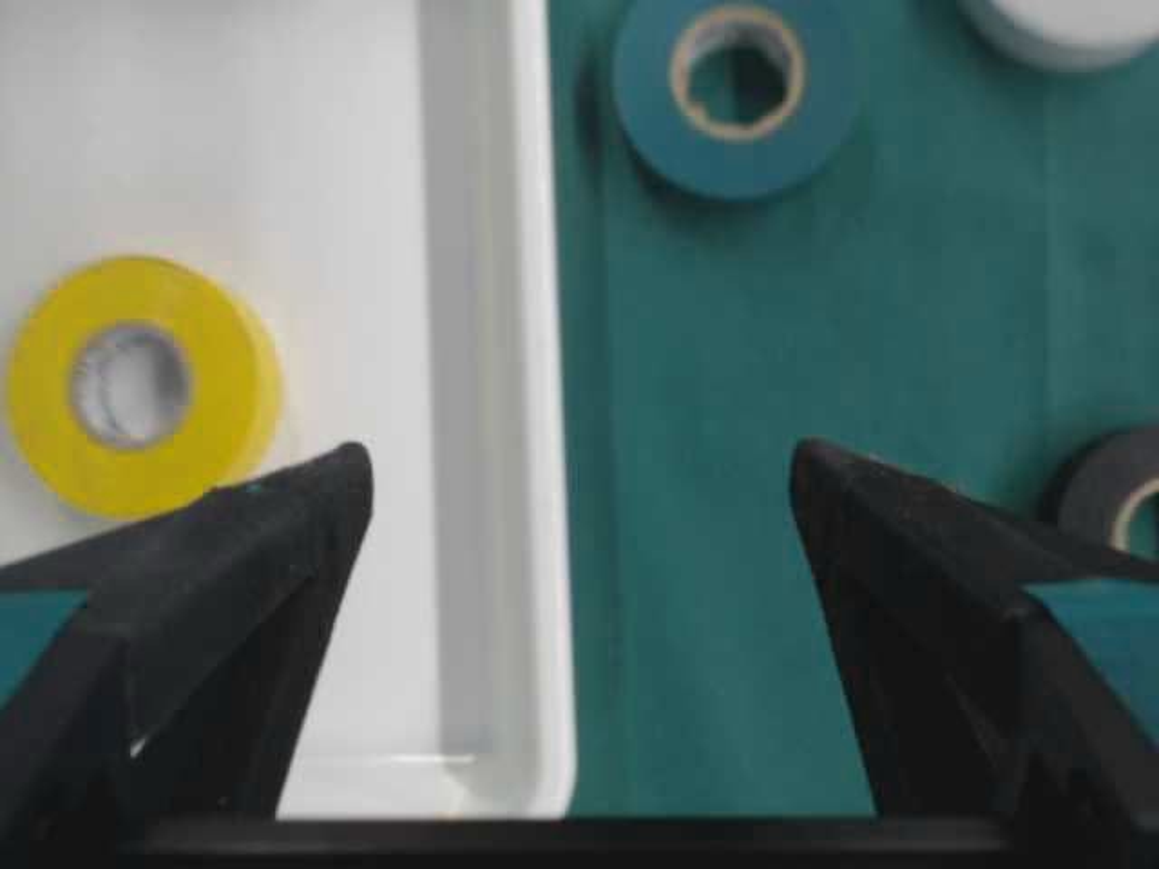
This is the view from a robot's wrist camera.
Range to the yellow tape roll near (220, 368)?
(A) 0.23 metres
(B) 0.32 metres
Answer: B
